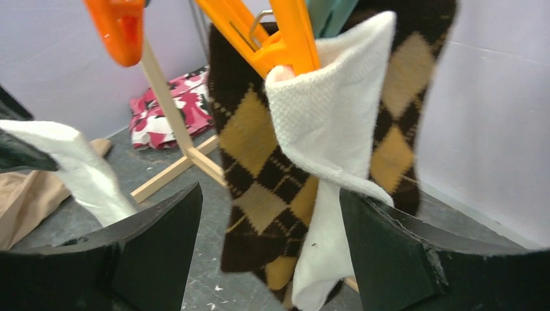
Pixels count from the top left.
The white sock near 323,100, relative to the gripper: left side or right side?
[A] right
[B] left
A
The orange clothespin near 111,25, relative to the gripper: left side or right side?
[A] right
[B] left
B
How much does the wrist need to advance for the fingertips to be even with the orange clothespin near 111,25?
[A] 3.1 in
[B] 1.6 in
B
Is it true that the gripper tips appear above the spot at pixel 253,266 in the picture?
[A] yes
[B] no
A
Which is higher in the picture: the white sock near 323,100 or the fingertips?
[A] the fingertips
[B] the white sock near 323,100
B
